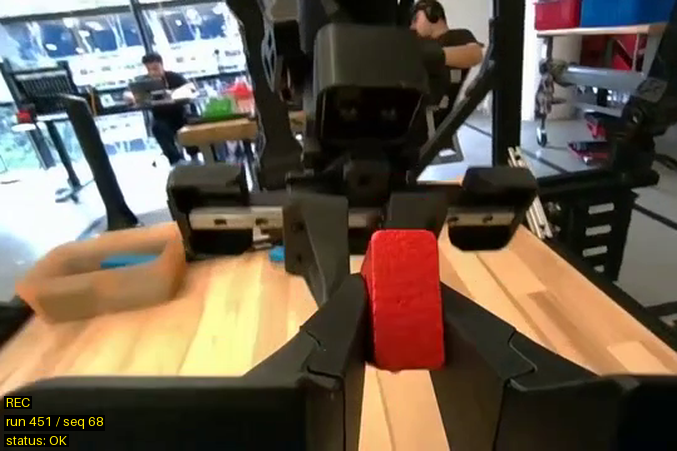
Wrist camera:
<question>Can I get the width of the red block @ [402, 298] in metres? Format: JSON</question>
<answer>{"answer_m": 0.015}</answer>
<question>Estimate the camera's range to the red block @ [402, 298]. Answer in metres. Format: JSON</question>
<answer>{"answer_m": 0.085}</answer>
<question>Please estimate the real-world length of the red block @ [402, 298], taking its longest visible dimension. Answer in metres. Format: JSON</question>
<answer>{"answer_m": 0.029}</answer>
